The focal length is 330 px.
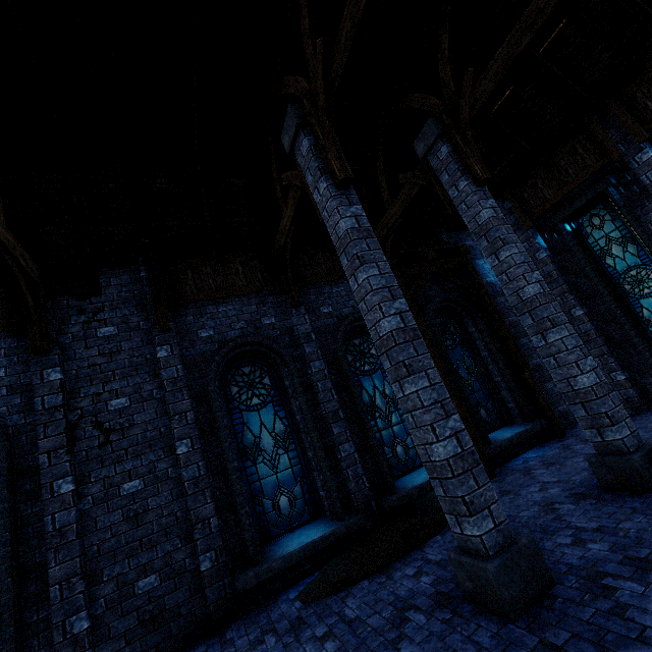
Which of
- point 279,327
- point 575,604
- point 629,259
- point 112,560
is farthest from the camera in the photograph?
point 629,259

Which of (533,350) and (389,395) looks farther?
(533,350)

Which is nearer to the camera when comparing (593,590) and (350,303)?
(593,590)

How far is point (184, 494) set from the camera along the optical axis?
19.3 ft

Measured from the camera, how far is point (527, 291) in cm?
559

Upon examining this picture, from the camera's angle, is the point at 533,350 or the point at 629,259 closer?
the point at 629,259

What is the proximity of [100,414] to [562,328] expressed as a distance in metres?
8.19

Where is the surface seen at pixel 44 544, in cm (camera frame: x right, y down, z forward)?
(-435, 338, 504)

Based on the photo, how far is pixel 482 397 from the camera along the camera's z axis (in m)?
9.45

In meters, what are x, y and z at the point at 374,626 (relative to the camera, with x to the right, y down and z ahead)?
(0.58, 3.61, 3.92)

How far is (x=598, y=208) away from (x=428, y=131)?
5.70 metres

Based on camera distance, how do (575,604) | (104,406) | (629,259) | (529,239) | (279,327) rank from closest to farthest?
(575,604)
(104,406)
(279,327)
(629,259)
(529,239)

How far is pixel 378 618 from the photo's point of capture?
4023mm

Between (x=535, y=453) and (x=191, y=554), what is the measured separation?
810 cm

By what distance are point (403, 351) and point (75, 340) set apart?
6212mm

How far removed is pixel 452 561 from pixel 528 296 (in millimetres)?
4208

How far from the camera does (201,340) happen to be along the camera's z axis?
23.2ft

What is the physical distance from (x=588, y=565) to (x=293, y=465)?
500 centimetres

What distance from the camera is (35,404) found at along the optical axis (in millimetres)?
5641

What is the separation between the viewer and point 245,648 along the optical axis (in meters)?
4.47

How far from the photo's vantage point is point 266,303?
7.96m

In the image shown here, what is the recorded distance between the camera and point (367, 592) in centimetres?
472

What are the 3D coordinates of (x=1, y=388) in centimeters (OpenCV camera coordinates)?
(-561, 108, 564)
